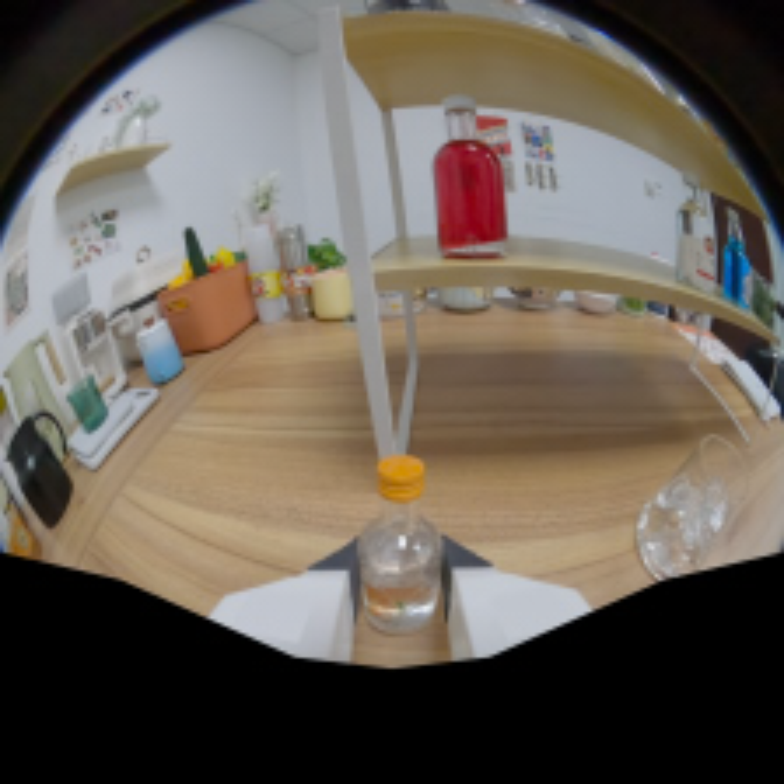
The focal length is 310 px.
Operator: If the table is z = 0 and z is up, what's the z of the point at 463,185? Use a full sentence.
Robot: The point at 463,185 is 0.199 m above the table.
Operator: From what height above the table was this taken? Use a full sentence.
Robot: The camera is 0.184 m above the table.
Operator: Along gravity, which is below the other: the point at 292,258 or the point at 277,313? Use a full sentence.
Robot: Of the point at 292,258 and the point at 277,313, the point at 277,313 is lower.
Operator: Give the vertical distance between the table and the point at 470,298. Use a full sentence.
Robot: Measured up from the table, the point at 470,298 is at 0.030 m.
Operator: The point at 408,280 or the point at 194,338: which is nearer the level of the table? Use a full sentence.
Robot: Of the point at 408,280 and the point at 194,338, the point at 194,338 is lower.
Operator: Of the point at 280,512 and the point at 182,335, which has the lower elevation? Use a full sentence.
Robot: The one that's lower is the point at 280,512.
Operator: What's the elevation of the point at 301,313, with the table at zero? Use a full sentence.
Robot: Relative to the table, the height of the point at 301,313 is 0.016 m.
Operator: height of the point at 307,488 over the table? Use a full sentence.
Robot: Relative to the table, the height of the point at 307,488 is 0.000 m.
